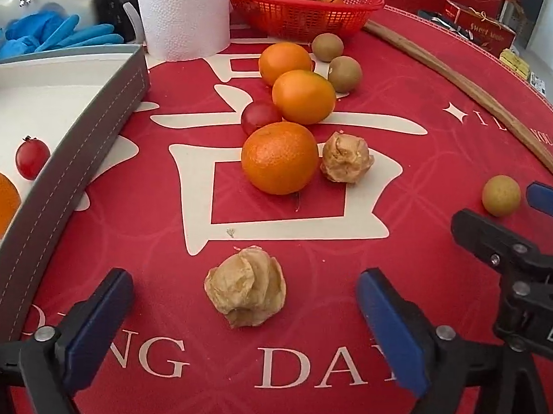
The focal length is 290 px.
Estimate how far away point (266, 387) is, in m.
0.091
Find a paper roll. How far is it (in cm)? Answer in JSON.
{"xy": [182, 5], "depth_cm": 18.6}
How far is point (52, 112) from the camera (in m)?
0.183
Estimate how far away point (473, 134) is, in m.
0.177
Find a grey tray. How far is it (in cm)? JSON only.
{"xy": [99, 133], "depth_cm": 14.3}
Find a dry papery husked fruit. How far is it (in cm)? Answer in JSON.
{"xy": [245, 292], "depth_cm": 8.6}
